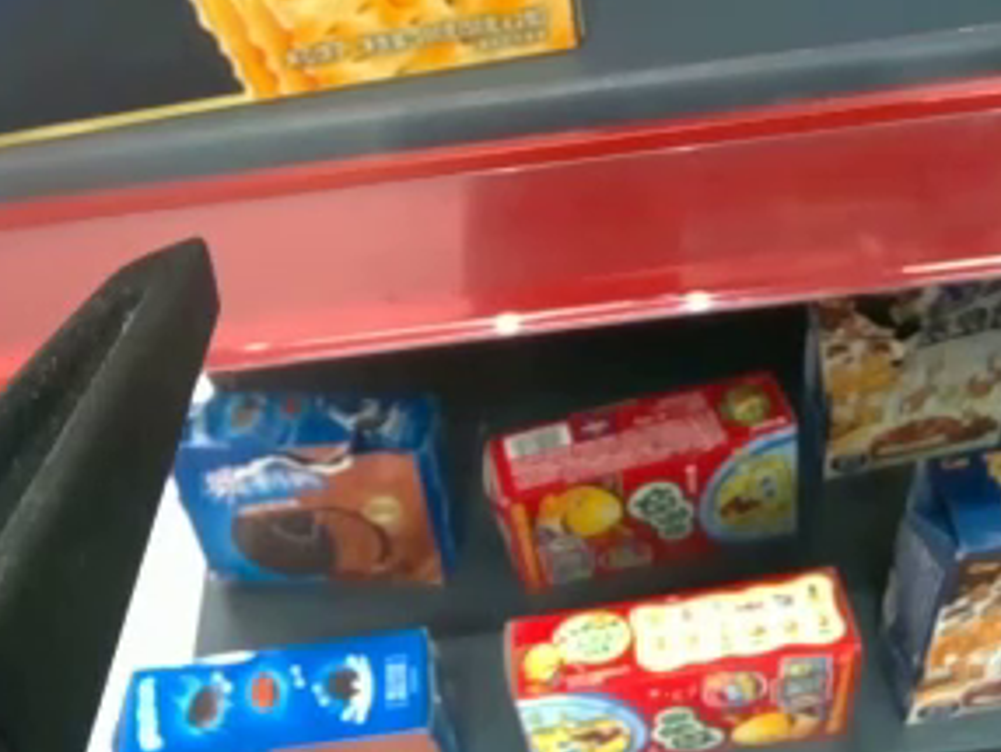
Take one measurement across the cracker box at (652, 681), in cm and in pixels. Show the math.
Actual size ≈ 13.9 cm
Endpoints: (520, 703), (858, 647)
Apparent size = sqrt((858 - 520)^2 + (703 - 647)^2) = 343 px
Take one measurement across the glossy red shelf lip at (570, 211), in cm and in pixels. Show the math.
Actual size ≈ 3.9 cm
Endpoints: (561, 136), (584, 323)
Apparent size = sqrt((584 - 561)^2 + (323 - 136)^2) = 188 px
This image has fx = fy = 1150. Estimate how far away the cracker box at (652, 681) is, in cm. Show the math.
Depth = focal length * actual size / apparent size = 1150 * 13.9 / 343 = 46.6 cm
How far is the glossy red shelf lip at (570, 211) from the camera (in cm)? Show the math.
Depth = focal length * actual size / apparent size = 1150 * 3.9 / 188 = 23.9 cm
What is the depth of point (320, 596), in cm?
58.0
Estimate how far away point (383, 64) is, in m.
0.230
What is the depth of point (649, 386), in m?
0.575
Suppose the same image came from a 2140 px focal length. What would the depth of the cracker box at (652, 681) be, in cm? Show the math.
Depth = focal length * actual size / apparent size = 2140 * 13.9 / 343 = 86.7 cm
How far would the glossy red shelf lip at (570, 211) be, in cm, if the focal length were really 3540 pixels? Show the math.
Depth = focal length * actual size / apparent size = 3540 * 3.9 / 188 = 73.4 cm
